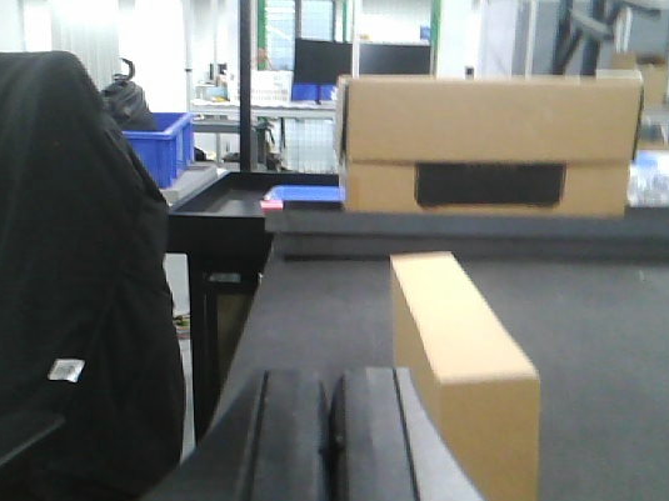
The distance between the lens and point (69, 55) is 90.6 centimetres.
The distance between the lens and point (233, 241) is 148.4 centimetres.
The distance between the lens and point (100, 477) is 86.4 centimetres.
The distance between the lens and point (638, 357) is 69.3 centimetres.
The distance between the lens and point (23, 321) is 84.9 centimetres.
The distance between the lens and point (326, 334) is 74.7 centimetres.
